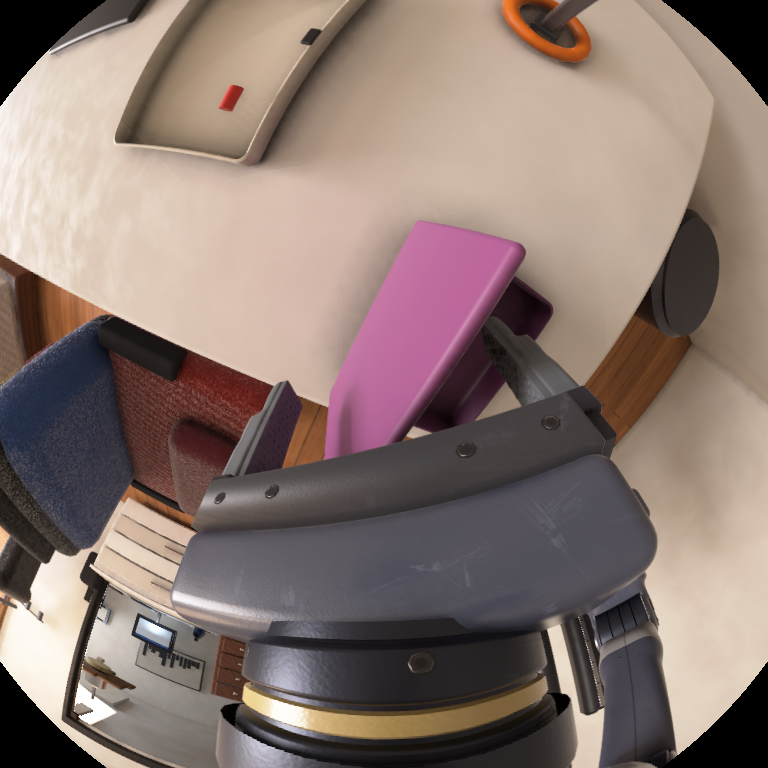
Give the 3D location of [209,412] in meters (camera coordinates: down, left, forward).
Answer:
(0.056, 0.344, 0.489)

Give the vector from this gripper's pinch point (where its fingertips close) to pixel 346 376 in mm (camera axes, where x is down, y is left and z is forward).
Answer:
(5, 26, 40)

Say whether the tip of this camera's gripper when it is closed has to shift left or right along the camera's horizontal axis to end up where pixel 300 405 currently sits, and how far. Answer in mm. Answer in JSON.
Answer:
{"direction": "left", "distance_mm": 50}

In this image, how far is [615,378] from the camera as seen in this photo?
121.5 centimetres

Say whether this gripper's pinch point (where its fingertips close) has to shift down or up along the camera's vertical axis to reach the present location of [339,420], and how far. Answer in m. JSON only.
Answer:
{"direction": "down", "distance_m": 0.033}

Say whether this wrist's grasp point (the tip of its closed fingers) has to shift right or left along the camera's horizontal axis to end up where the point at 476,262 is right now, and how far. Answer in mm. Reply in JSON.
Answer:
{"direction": "right", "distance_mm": 28}

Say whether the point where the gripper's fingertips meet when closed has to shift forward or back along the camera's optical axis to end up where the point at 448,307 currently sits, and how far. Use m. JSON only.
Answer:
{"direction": "back", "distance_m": 0.068}

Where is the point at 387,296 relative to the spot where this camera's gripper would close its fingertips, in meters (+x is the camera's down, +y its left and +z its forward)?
(-0.042, -0.002, 0.010)

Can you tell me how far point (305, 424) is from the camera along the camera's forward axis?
132.0 cm

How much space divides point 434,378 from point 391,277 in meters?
0.112

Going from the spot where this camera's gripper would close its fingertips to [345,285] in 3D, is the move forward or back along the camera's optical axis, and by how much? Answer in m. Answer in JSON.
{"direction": "forward", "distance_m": 0.074}

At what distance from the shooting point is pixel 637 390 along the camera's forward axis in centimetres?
126.6

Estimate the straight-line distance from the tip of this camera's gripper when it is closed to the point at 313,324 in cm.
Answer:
12.0

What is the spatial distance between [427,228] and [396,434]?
0.112 m

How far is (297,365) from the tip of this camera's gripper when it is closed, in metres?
0.142

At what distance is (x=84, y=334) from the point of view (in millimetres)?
352

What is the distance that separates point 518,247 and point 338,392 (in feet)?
0.530

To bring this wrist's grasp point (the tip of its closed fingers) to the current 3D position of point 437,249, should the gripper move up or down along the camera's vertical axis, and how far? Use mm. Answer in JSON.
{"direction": "up", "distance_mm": 48}

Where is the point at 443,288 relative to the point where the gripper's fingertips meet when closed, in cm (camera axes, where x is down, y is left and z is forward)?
(-2.3, -2.1, -6.0)

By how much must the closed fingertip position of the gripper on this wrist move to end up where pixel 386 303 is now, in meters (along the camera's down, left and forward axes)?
(-0.037, -0.001, 0.006)
